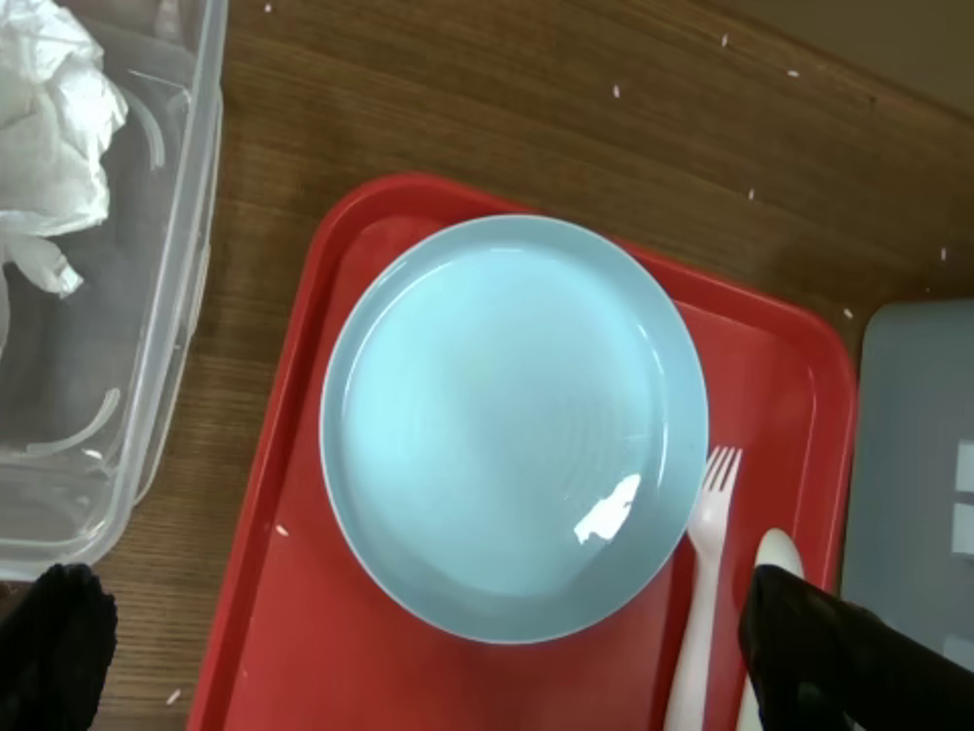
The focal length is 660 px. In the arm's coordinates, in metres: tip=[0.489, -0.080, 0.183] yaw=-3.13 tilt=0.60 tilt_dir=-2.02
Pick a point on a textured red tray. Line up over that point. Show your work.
Textured red tray: pixel (325, 660)
Going straight down, the gripper lands at: (292, 478)
Offset right in the image ~ 0.015 m
Offset up in the image ~ -0.077 m
Image right, in the arm's axes = (cos(yaw), sin(yaw)) = (cos(-3.13), sin(-3.13)) = (-1.000, -0.012)
Image up, in the arm's axes = (-sin(yaw), cos(yaw)) = (0.012, -1.000)
Move = offset right * image right + offset up * image up = 0.015 * (-1.000, -0.012) + (-0.077) * (0.012, -1.000) = (-0.016, 0.077) m
Goal = tip + move = (0.489, -0.080) + (-0.016, 0.077) = (0.473, -0.003) m
Length of the move = sqrt((-0.016)**2 + 0.077**2) = 0.079 m
Lined up before moving (within 0.02 m)? 0.079 >= 0.02, so no
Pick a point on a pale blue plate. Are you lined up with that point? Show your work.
Pale blue plate: pixel (514, 388)
Going straight down, the gripper lands at: (292, 478)
Offset right in the image ~ 0.098 m
Offset up in the image ~ 0.040 m
Image right, in the arm's axes = (cos(yaw), sin(yaw)) = (cos(-3.13), sin(-3.13)) = (-1.000, -0.012)
Image up, in the arm's axes = (-sin(yaw), cos(yaw)) = (0.012, -1.000)
Move = offset right * image right + offset up * image up = 0.098 * (-1.000, -0.012) + 0.040 * (0.012, -1.000) = (-0.098, -0.041) m
Goal = tip + move = (0.489, -0.080) + (-0.098, -0.041) = (0.391, -0.121) m
Length of the move = sqrt((-0.098)**2 + (-0.041)**2) = 0.106 m
Lined up (within 0.02 m)? 0.106 >= 0.02, so no
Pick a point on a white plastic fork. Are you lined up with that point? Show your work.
White plastic fork: pixel (707, 524)
Going straight down, the gripper lands at: (292, 478)
Offset right in the image ~ 0.203 m
Offset up in the image ~ -0.026 m
Image right, in the arm's axes = (cos(yaw), sin(yaw)) = (cos(-3.13), sin(-3.13)) = (-1.000, -0.012)
Image up, in the arm's axes = (-sin(yaw), cos(yaw)) = (0.012, -1.000)
Move = offset right * image right + offset up * image up = 0.203 * (-1.000, -0.012) + (-0.026) * (0.012, -1.000) = (-0.203, 0.024) m
Goal = tip + move = (0.489, -0.080) + (-0.203, 0.024) = (0.286, -0.056) m
Length of the move = sqrt((-0.203)**2 + 0.024**2) = 0.204 m
Lined up (within 0.02 m)? 0.204 >= 0.02, so no
